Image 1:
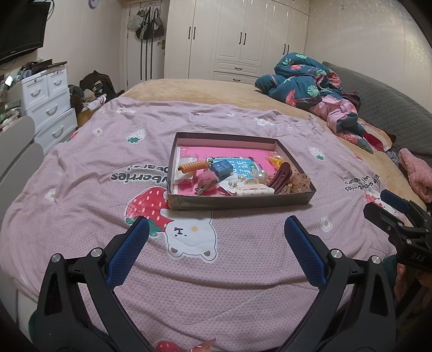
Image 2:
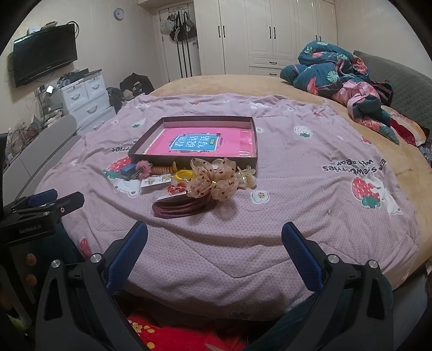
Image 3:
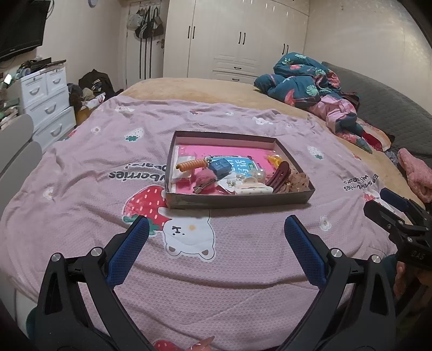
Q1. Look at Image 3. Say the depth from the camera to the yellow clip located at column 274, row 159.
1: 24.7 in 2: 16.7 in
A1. 2

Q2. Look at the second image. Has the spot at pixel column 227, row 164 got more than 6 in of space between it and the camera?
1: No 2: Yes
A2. 2

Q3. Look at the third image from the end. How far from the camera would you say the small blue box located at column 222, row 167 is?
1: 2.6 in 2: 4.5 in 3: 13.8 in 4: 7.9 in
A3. 3

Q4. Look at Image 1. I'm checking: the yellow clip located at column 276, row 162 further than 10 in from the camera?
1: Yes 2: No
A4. 1

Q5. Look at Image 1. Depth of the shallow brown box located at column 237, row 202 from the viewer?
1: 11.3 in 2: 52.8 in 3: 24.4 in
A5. 1

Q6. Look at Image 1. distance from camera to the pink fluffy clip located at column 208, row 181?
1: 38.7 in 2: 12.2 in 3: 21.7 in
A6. 2

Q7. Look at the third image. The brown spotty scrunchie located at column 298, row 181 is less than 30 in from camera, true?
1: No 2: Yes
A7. 2

